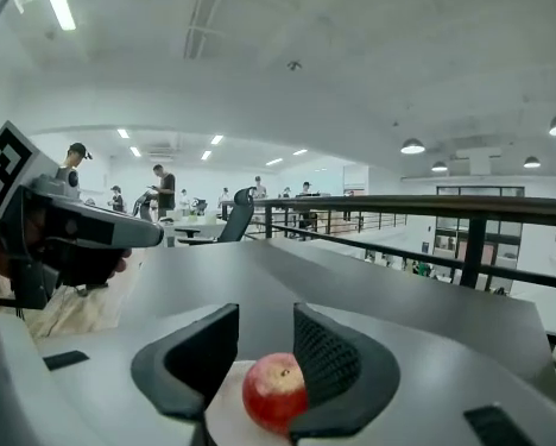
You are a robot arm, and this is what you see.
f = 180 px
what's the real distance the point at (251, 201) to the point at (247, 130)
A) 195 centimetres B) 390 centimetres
A
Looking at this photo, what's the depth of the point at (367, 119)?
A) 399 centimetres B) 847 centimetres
A
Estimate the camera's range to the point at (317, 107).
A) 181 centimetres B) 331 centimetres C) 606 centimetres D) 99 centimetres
B
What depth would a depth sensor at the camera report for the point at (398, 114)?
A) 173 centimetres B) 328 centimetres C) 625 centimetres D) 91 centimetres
B
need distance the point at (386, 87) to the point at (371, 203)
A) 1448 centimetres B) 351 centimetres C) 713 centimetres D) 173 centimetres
B
